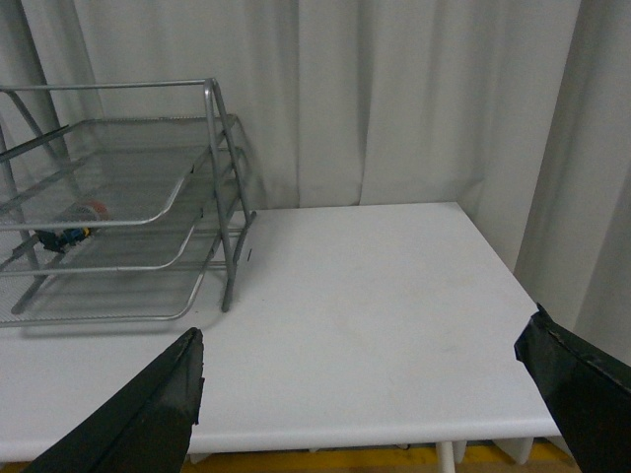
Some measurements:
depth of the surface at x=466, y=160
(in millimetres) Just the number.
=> 717
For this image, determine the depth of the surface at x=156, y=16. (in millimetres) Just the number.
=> 566
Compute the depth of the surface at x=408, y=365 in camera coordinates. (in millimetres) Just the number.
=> 427
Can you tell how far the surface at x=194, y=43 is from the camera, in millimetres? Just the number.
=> 586
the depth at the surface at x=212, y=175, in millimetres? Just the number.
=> 513
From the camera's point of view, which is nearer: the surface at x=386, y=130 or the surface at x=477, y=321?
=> surface at x=477, y=321
